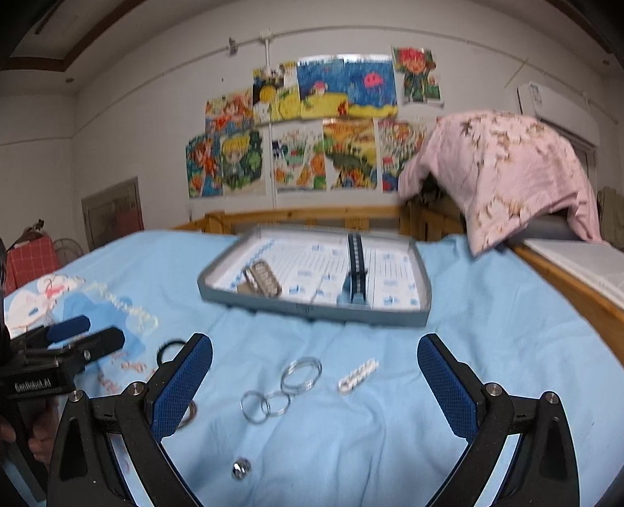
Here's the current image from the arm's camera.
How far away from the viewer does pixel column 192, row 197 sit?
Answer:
1341 millimeters or so.
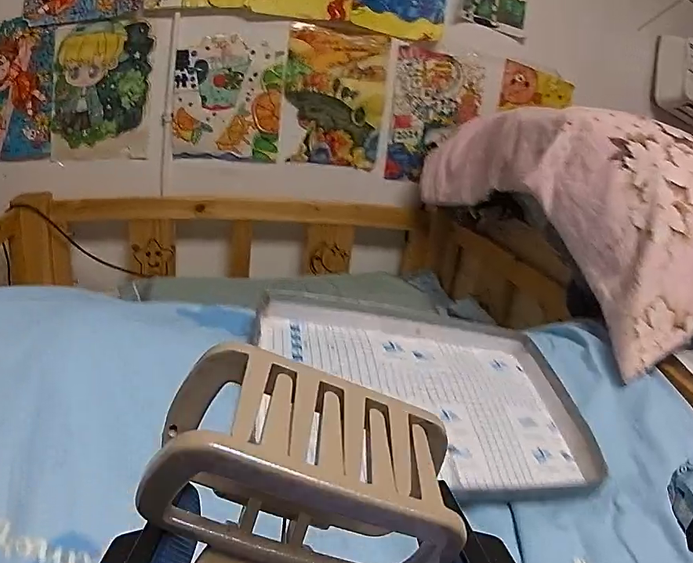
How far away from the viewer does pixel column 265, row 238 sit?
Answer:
1224 millimeters or so.
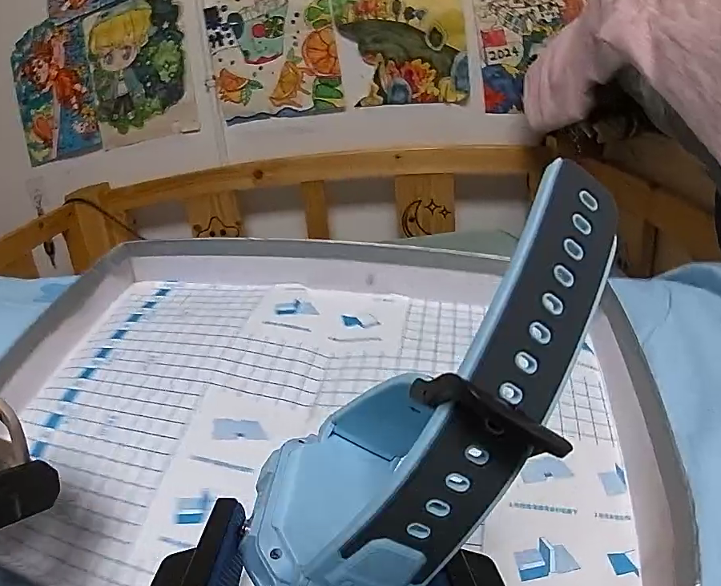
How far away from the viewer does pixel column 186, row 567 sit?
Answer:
77 millimeters or so.
